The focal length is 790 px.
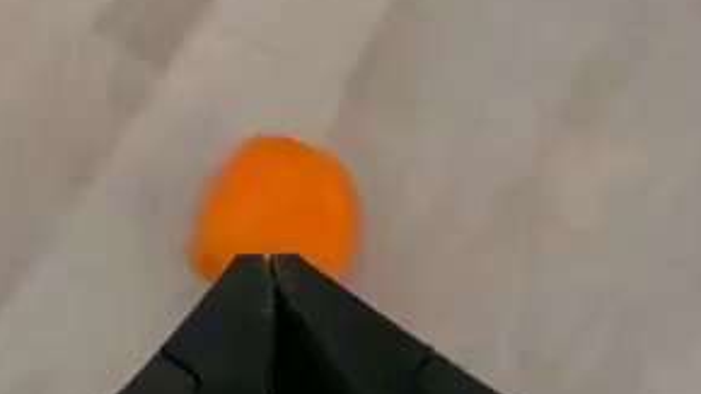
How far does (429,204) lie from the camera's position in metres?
0.21

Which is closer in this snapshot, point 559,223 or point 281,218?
point 281,218

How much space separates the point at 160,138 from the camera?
0.21 meters

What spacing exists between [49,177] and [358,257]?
0.09 meters

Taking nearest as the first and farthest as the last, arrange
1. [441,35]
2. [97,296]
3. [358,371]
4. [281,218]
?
[358,371] < [281,218] < [97,296] < [441,35]

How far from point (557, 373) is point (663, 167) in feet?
0.19

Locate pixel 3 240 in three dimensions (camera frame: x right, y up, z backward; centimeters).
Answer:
(-9.5, -1.2, -20.2)

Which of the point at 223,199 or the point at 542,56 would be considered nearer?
the point at 223,199

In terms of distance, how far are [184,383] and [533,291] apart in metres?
0.15

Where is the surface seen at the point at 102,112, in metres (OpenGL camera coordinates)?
(-0.070, 0.024, -0.212)

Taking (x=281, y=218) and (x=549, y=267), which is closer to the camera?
(x=281, y=218)

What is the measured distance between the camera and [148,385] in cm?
6.7

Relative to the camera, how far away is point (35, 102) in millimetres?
211

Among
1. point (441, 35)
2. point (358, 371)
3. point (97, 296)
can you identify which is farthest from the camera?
point (441, 35)

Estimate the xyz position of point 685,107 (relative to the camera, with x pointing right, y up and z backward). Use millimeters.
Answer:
(84, 24, -221)

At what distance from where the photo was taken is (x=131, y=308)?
0.660 ft

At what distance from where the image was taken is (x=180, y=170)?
210 mm

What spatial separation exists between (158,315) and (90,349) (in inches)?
0.78

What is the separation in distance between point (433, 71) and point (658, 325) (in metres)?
0.08

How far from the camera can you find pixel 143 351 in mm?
199

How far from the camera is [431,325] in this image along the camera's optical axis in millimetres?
206

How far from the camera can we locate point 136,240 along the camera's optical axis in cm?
20.5

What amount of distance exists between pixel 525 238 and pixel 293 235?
64 millimetres
